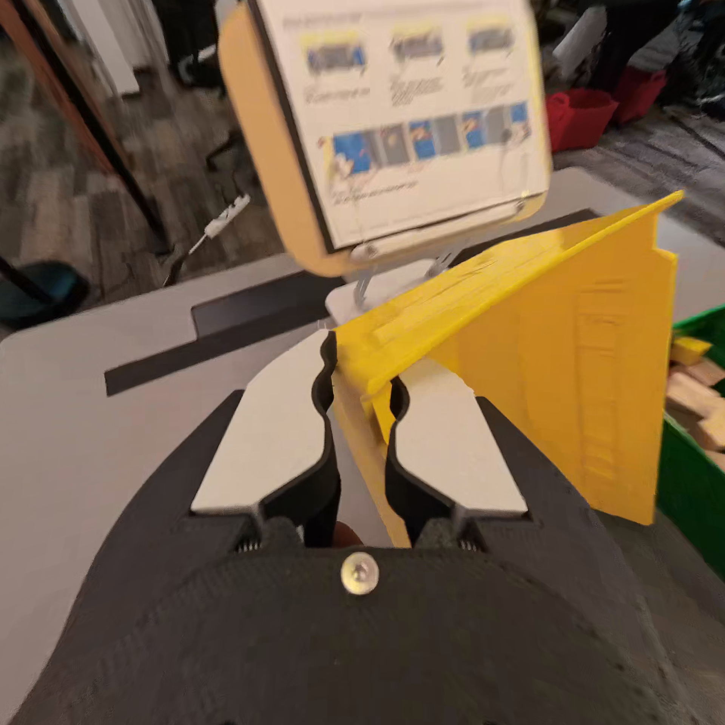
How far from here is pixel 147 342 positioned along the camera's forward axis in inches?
18.15

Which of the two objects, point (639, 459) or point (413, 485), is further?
point (639, 459)

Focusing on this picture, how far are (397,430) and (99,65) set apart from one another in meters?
4.13

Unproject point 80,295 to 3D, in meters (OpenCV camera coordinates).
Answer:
(-1.312, -0.310, 1.414)

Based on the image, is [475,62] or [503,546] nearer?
[503,546]

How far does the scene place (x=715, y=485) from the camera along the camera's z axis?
27.2cm

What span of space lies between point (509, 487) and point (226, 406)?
7.6 cm

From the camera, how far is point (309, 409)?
87 millimetres

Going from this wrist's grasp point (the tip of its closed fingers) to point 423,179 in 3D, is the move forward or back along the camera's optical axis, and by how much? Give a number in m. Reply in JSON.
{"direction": "forward", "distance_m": 0.183}

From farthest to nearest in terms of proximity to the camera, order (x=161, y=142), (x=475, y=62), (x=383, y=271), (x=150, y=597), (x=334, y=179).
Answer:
(x=161, y=142) → (x=383, y=271) → (x=475, y=62) → (x=334, y=179) → (x=150, y=597)

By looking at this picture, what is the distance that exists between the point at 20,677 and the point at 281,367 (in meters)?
0.42

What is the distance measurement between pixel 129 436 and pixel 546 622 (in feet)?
1.54

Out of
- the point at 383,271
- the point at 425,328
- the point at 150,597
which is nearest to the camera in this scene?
the point at 150,597

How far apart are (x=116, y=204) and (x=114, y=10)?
2.28 metres

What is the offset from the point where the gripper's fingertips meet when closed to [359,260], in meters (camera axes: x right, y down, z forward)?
(-0.004, -0.095, 0.172)

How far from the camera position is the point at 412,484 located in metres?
0.07

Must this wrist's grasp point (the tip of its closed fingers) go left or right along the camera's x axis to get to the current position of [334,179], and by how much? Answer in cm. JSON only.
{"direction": "left", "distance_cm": 2.8}

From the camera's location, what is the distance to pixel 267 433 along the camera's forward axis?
7.9cm

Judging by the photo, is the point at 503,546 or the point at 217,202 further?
the point at 217,202

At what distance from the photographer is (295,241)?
0.30m

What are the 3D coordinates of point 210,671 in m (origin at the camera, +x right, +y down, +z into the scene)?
(-0.020, 0.040, 0.040)

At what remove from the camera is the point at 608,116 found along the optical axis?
2.12 m

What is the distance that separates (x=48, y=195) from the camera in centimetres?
189.3

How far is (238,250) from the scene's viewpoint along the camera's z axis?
1633 mm

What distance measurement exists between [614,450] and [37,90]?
15.685 ft

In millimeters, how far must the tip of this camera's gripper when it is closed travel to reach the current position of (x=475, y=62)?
377

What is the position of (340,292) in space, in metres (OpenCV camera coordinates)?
(-0.037, -0.117, 0.513)
